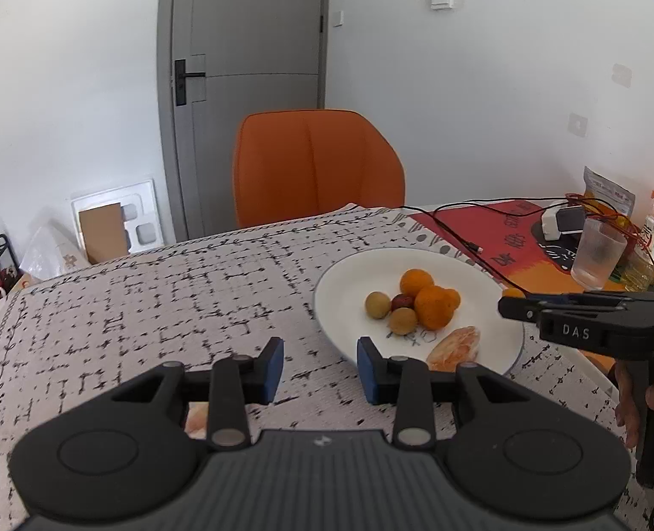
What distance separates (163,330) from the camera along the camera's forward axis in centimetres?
28.0

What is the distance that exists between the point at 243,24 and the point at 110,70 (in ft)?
2.23

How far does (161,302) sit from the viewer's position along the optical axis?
317 millimetres

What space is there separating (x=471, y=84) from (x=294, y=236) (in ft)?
2.68

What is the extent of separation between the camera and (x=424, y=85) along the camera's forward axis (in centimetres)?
98.8

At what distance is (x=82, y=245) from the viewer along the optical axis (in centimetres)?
126.1

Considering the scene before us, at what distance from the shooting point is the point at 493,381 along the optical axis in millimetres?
81

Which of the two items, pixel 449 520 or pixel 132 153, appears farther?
pixel 132 153

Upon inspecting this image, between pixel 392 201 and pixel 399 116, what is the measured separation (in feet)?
1.83

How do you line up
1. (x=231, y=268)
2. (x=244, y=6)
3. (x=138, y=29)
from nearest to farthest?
(x=231, y=268)
(x=138, y=29)
(x=244, y=6)

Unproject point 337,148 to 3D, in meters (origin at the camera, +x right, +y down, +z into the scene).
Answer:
(0.027, -0.307, 0.792)

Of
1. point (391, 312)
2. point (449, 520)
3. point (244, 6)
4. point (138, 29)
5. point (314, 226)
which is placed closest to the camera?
point (449, 520)

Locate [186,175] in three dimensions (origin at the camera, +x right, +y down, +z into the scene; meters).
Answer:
(-0.709, -0.461, 1.455)

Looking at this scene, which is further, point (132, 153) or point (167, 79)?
point (132, 153)

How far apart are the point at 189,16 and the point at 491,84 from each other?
1337 mm

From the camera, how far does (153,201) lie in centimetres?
140.8

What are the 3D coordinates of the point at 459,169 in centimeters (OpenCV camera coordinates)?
(45.0, -32.6, 97.8)

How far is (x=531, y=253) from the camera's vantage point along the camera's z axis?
48.0 centimetres

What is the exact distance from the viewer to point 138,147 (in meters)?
1.27

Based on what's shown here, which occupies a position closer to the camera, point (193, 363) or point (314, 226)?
point (193, 363)

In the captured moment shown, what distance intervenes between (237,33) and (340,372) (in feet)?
5.30

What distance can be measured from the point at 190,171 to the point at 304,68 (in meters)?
0.81

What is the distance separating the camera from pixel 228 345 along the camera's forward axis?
272 mm
